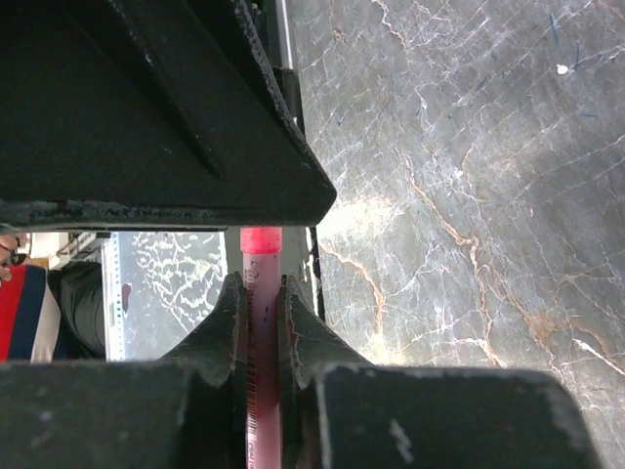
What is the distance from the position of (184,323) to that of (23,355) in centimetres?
61.1

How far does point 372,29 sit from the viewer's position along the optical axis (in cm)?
25.6

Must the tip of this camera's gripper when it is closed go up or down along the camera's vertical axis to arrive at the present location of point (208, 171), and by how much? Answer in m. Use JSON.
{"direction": "up", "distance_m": 0.031}

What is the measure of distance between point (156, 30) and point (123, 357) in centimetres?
65.5

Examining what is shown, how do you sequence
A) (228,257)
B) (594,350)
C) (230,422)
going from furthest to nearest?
(228,257)
(594,350)
(230,422)

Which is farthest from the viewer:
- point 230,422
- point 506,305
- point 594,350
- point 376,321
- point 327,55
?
point 327,55

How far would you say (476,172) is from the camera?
0.684 ft

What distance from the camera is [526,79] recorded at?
0.191m

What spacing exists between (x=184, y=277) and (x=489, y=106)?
354 millimetres

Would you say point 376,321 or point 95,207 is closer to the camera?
point 95,207

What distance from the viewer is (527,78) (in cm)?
19.1

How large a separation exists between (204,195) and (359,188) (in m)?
0.185

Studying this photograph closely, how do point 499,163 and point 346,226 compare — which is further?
point 346,226

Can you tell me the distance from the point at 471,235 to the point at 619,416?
0.088 meters

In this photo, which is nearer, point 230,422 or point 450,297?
point 230,422

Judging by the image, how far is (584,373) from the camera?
0.175m

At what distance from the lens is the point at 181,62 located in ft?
0.269

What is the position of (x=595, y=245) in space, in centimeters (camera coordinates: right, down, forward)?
(10.8, 0.4, 17.3)

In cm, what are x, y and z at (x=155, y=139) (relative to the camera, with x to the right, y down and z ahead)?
(-3.1, -1.9, 8.0)

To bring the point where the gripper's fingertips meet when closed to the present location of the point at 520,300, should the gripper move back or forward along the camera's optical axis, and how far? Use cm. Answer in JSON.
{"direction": "forward", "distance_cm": 4.5}

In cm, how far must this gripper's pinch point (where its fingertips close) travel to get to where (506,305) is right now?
11.5

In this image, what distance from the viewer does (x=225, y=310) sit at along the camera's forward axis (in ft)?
0.346

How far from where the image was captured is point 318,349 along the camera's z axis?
0.083 meters

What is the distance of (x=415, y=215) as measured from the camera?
0.768 ft

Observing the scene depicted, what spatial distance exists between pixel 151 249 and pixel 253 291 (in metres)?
0.454

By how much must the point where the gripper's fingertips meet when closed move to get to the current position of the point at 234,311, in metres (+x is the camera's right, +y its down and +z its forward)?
(-0.003, 0.002, -0.045)

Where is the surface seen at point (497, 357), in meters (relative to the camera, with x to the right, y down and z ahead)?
(0.084, 0.056, 0.201)
